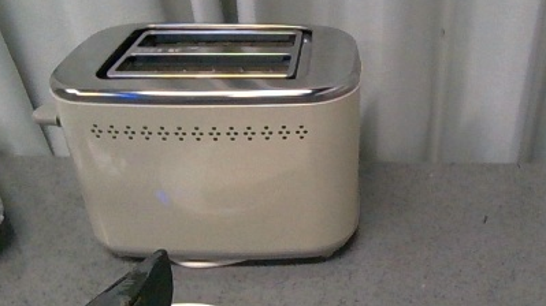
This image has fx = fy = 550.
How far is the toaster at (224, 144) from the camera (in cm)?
45.1
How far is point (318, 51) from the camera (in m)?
0.476
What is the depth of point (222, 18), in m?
0.607
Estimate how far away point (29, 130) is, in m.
0.665
